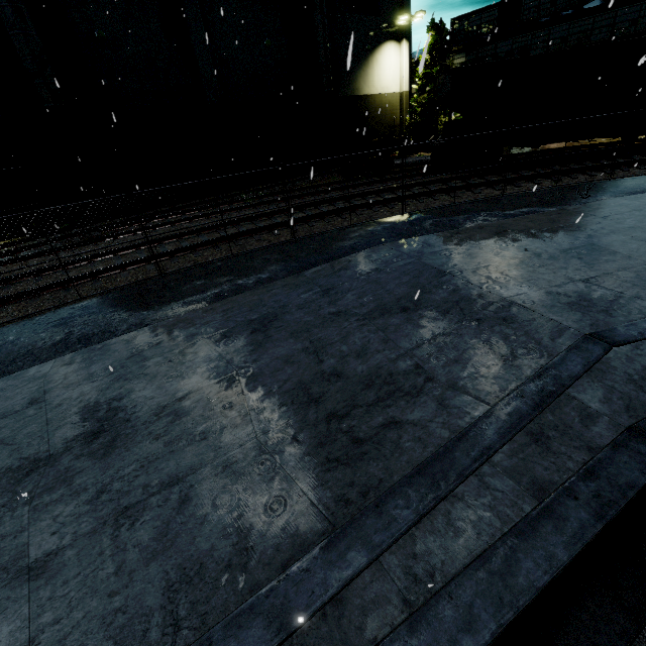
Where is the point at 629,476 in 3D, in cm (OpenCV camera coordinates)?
(243, 122, 256)

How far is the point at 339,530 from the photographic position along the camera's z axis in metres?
2.48

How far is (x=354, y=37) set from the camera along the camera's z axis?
84.6ft

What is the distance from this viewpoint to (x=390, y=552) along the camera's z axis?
2.34m

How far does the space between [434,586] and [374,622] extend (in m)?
0.45

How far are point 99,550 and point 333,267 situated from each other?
5.93m

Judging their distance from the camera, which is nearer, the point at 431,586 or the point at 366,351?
the point at 431,586

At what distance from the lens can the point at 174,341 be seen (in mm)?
5312

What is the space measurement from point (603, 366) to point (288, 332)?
400 cm

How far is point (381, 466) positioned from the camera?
2916mm

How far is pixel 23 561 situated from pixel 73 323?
547 cm

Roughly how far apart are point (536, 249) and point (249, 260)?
6837mm

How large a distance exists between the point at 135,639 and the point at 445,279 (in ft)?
19.7

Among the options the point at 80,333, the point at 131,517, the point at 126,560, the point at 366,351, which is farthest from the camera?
the point at 80,333

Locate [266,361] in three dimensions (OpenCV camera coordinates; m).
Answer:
(-0.78, 0.54, 4.51)

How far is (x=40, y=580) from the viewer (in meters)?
2.46

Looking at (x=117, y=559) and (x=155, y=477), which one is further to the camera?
(x=155, y=477)

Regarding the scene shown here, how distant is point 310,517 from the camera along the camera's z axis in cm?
261

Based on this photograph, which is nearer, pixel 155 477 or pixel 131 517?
pixel 131 517

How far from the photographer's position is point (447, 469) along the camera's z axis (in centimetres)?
279

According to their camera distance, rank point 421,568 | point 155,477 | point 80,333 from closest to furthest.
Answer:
1. point 421,568
2. point 155,477
3. point 80,333

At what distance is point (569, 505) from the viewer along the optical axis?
244 centimetres

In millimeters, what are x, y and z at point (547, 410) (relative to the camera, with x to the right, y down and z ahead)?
(2248, 874, 3232)
